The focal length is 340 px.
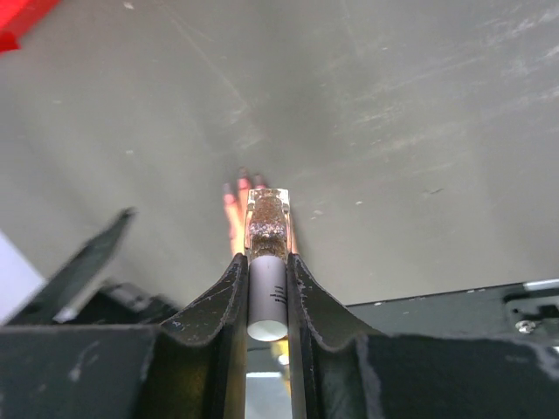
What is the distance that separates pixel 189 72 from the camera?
33.9 cm

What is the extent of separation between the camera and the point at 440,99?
27.9 centimetres

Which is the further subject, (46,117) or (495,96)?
(46,117)

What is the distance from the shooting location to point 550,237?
0.306 metres

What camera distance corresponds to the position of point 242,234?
0.391m

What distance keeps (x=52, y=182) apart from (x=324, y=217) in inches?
15.91

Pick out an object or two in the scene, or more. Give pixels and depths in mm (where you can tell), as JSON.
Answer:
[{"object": "nails", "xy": [243, 186]}, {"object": "nail-polish bottle", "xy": [267, 229], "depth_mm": 148}]

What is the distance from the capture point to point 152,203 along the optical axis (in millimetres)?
453

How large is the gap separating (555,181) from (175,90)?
0.360 meters

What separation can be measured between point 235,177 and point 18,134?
33.0 cm

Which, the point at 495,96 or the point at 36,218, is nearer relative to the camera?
the point at 495,96

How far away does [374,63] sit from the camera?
28.1 cm

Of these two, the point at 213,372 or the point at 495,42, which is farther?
the point at 495,42

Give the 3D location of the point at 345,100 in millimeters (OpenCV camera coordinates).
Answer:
(59, -100, 305)

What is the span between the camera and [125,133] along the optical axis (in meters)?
0.406

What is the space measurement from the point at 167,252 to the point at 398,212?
32.6 cm

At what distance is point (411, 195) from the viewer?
33.0cm

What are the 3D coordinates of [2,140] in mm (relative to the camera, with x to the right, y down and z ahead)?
(-399, -103, 487)
